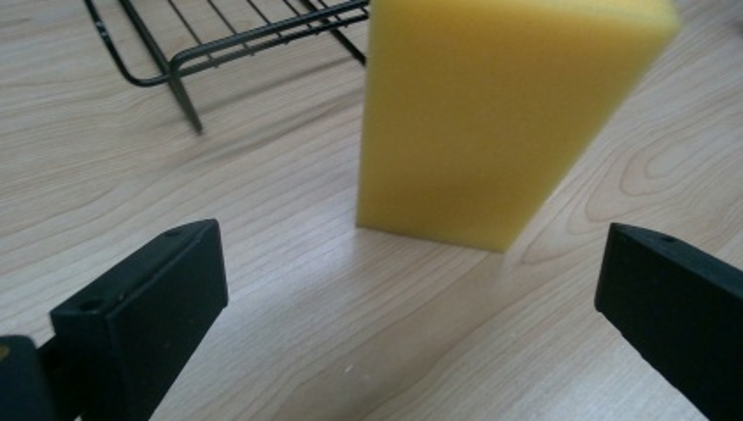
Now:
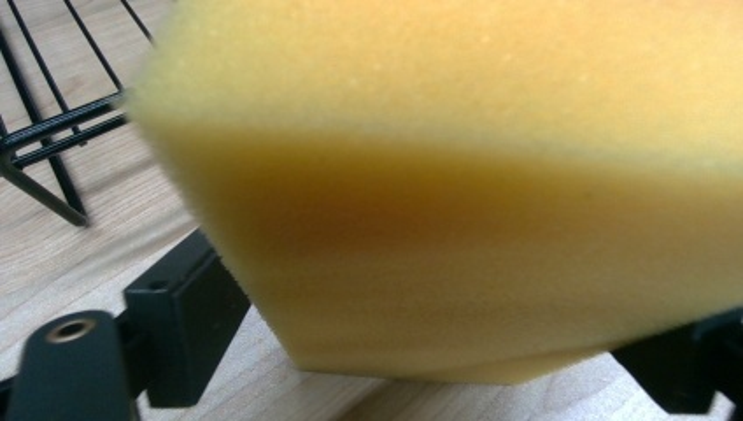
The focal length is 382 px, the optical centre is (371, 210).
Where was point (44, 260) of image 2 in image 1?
[173, 152]
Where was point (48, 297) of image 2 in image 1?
[178, 174]
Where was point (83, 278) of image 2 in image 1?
[201, 165]
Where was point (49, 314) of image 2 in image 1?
[181, 185]
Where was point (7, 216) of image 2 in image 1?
[144, 124]
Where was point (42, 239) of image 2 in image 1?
[170, 139]
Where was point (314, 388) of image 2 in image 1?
[365, 239]
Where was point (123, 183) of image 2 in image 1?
[223, 108]
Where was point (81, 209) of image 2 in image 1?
[197, 121]
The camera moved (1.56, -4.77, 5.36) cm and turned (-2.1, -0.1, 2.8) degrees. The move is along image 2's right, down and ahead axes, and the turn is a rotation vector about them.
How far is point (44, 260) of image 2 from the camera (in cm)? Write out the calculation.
Match in image 1: (173, 152)
Lens distortion: small
With the camera's turn undone = (173, 152) rotated by (2.1, 0.1, -2.8) degrees = (170, 147)
Parallax in x = 170 - 44 = 126 px
Pixels from centre = 170 - 371 = -201 px
Depth = (focal length * move right - pixels from centre * move ahead) / parallax = (382 * 1.56 - (-201) * 5.36) / 126 = (595.92 - (-1077.36)) / 126 = 1673.28 / 126 = 13.3 cm
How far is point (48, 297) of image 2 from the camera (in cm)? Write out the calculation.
Match in image 1: (178, 174)
Lens distortion: small
With the camera's turn undone = (178, 174) rotated by (2.1, 0.1, -2.8) degrees = (176, 169)
Parallax in x = 176 - 48 = 128 px
Pixels from centre = 176 - 371 = -195 px
Depth = (focal length * move right - pixels from centre * move ahead) / parallax = (382 * 1.56 - (-195) * 5.36) / 128 = (595.92 - (-1045.2)) / 128 = 1641.12 / 128 = 12.8 cm
